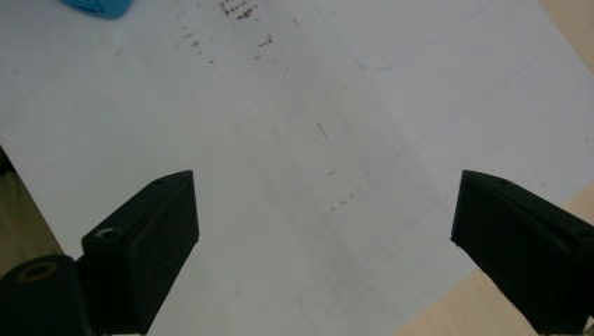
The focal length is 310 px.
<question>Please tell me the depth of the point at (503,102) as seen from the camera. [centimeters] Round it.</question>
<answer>29</answer>
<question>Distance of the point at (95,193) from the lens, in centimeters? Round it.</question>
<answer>25</answer>
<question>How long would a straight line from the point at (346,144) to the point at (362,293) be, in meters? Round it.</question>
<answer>0.13</answer>
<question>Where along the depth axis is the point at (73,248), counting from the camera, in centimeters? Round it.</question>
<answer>25</answer>
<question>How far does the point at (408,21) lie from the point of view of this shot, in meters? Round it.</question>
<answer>0.29</answer>
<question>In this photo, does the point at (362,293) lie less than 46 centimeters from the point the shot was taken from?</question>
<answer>yes</answer>
